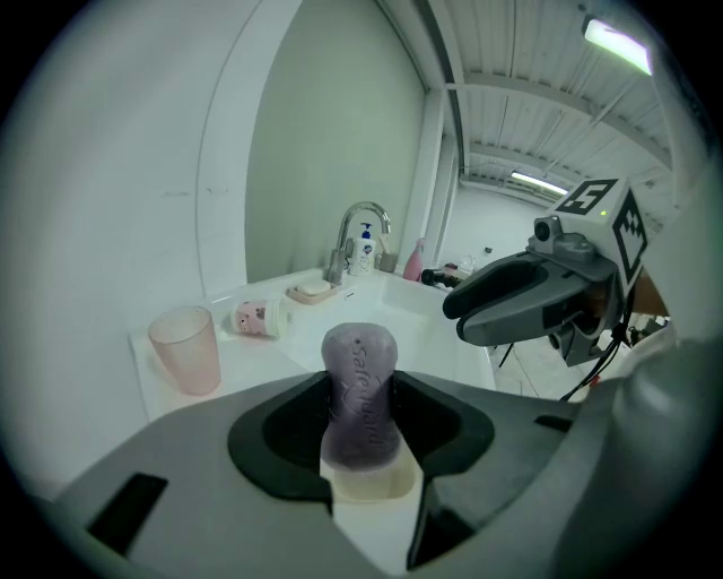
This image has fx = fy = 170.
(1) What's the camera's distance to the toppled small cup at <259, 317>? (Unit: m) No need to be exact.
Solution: That's 0.26 m.
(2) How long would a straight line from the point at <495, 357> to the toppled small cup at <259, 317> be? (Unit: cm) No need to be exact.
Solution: Around 212 cm, point to point.
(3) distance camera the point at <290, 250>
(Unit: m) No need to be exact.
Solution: Roughly 0.58 m from the viewpoint.
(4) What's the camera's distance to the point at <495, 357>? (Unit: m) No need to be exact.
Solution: Estimated at 1.48 m.
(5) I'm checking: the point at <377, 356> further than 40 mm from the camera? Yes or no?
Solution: Yes.
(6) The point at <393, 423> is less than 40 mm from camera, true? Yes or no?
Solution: No.
